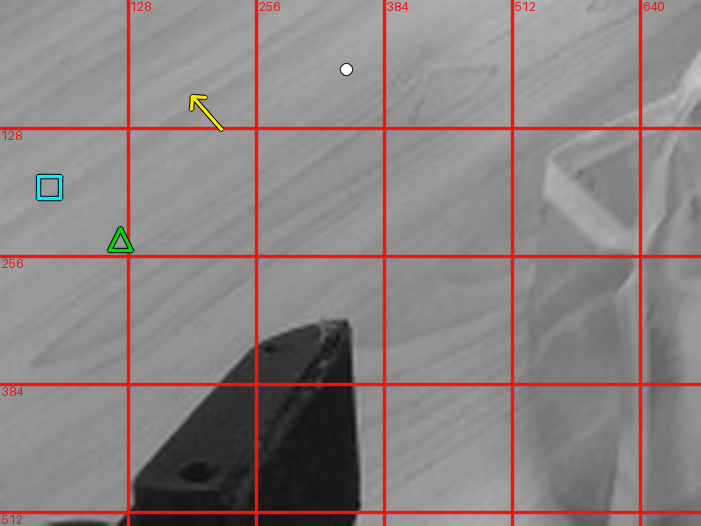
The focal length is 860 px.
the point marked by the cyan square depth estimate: 28.4 cm
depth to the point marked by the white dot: 28.2 cm
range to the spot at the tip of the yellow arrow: 29.0 cm
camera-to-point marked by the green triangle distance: 26.8 cm
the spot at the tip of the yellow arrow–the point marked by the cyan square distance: 5.0 cm
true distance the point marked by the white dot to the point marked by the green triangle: 8.6 cm
